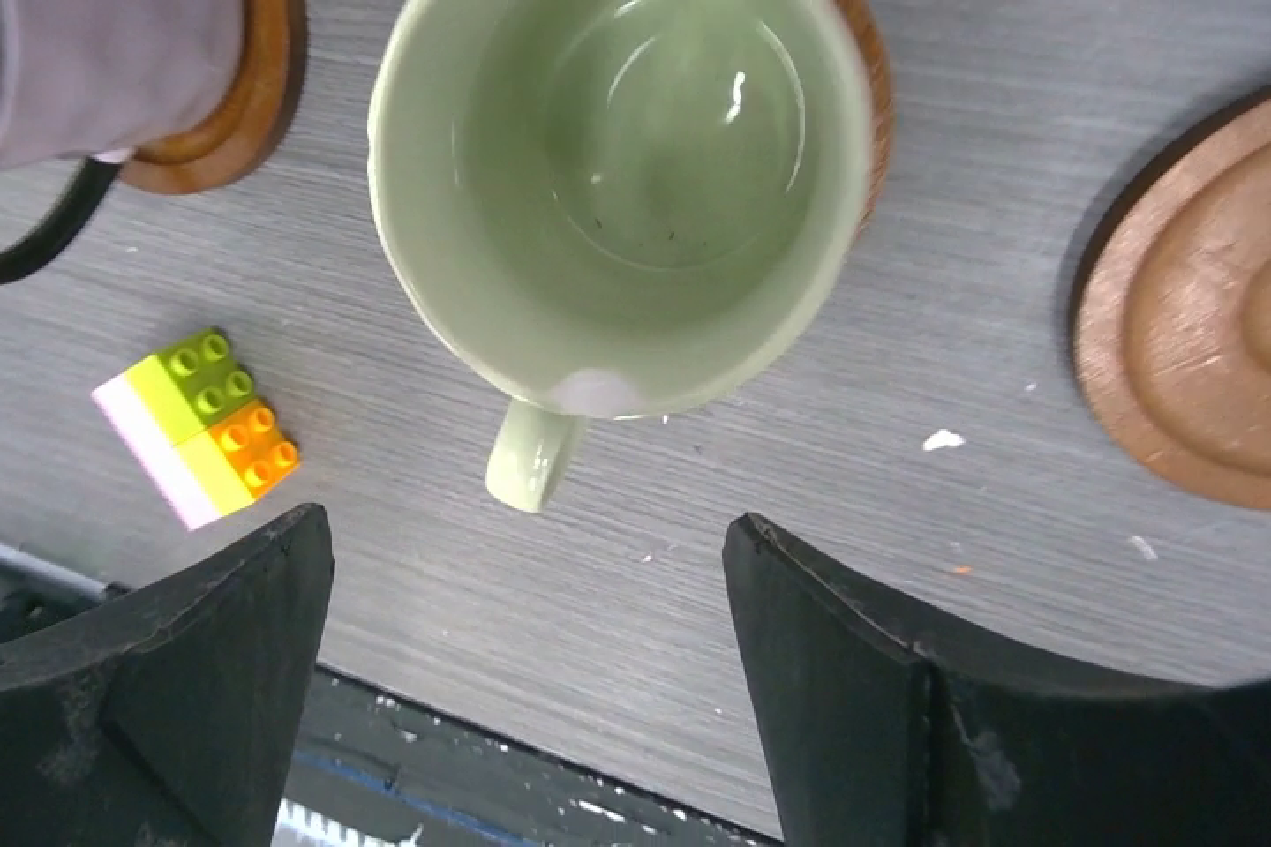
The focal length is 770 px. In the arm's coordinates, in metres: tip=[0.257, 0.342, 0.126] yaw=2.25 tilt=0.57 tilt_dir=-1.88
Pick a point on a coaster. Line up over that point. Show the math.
Coaster: at (1187, 313)
Spot straight below the gripper: (560, 476)
Gap right in the image ~ 0.138 m
Gap up in the image ~ 0.029 m
Image right, in the arm's axes = (cos(yaw), sin(yaw)) = (cos(2.25), sin(2.25)) = (-0.628, 0.778)
Image up, in the arm's axes = (-sin(yaw), cos(yaw)) = (-0.778, -0.628)
Move = gap right * image right + gap up * image up = 0.138 * (-0.628, 0.778) + 0.029 * (-0.778, -0.628) = (-0.109, 0.089) m
Target = tip + move = (0.257, 0.342) + (-0.109, 0.089) = (0.148, 0.431) m
Length of the move = sqrt((-0.109)**2 + 0.089**2) = 0.141 m
Lined up before the move (within 0.02 m)? 0.141 >= 0.02, so no
